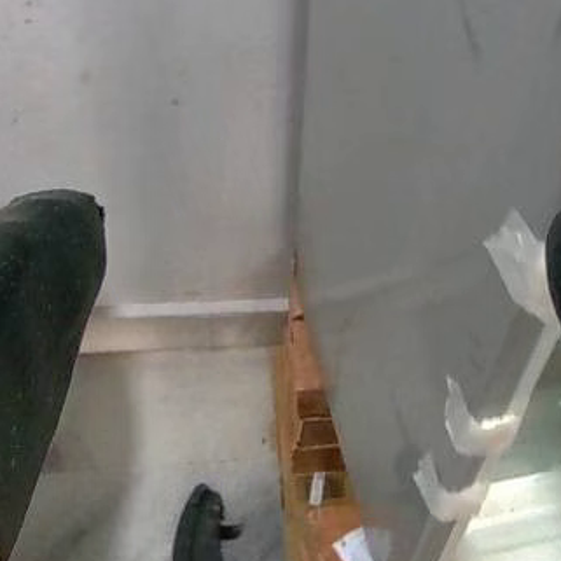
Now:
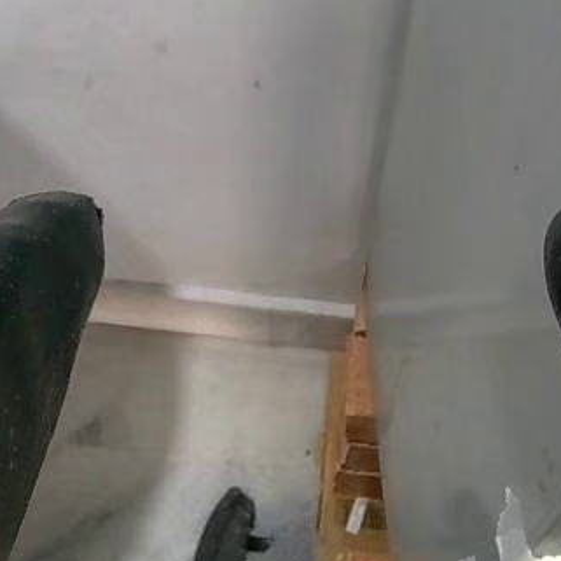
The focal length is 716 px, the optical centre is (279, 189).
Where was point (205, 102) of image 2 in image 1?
[129, 124]
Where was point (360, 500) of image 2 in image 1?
[319, 474]
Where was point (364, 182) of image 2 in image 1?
[282, 181]
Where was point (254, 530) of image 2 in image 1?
[224, 520]
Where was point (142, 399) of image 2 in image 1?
[97, 419]
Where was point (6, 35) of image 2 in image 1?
out of view
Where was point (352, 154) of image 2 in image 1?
[269, 157]
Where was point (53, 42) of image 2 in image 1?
out of view
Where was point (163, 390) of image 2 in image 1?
[117, 407]
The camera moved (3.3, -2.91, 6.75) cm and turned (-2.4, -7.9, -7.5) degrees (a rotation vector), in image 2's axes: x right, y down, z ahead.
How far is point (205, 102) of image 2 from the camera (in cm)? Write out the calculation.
Match in image 1: (129, 124)
Lens distortion: small
Corrected for the turn = (129, 124) rotated by (2.4, 7.9, 7.5) degrees = (241, 83)
Shift in x = 241 − 205 = 36 px
Pixels from centre = 241 − 279 = -38 px
Depth = (focal length × move right − pixels from centre × move ahead) / shift = (716 × 3.3 − (-38) × 6.75) / 36 = (2362.8 − (-256.5)) / 36 = 2619.3 / 36 = 72.8 cm
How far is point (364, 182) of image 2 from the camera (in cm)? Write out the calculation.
Match in image 1: (282, 181)
Lens distortion: small
Corrected for the turn = (282, 181) rotated by (2.4, 7.9, 7.5) degrees = (384, 158)
Shift in y = 158 − 182 = -24 px
Pixels from centre = 158 − 189 = -31 px
Depth = (focal length × move down − pixels from centre × move ahead) / shift = (716 × (-2.91) − (-31) × 6.75) / (-24) = (-2083.56 − (-209.25)) / (-24) = -1874.31 / (-24) = 78.1 cm
